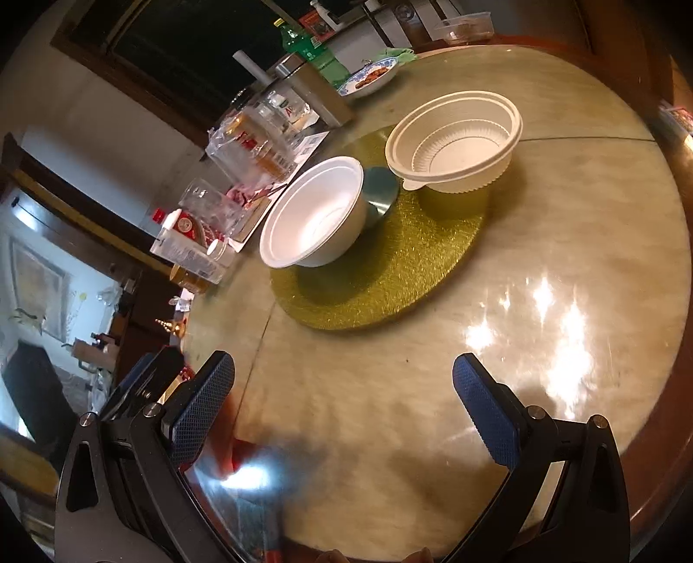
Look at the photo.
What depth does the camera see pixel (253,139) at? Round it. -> Somewhere near 45 cm.
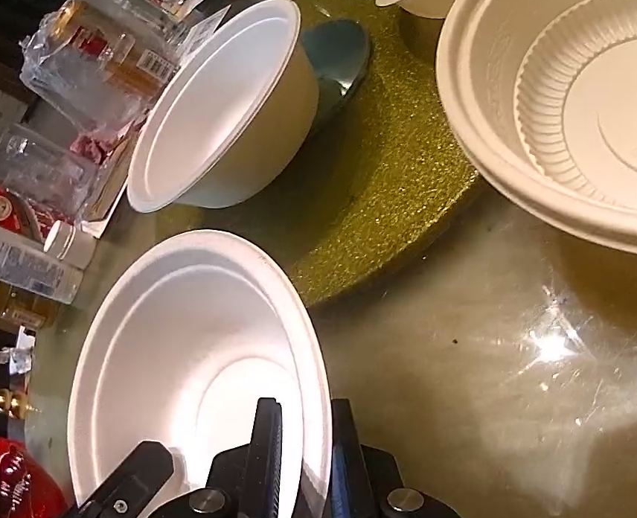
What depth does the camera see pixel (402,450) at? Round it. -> Somewhere near 18 cm.
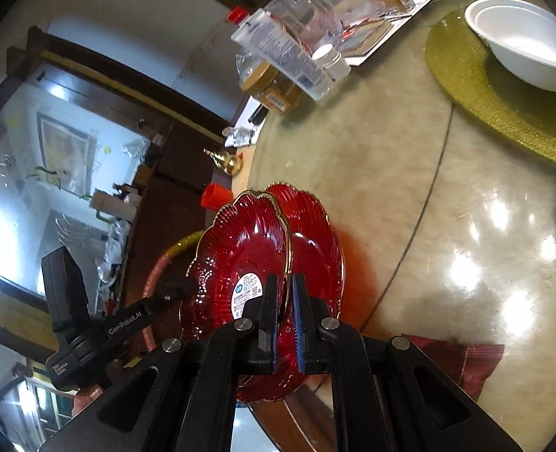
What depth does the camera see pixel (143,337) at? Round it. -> Somewhere near 78 cm.
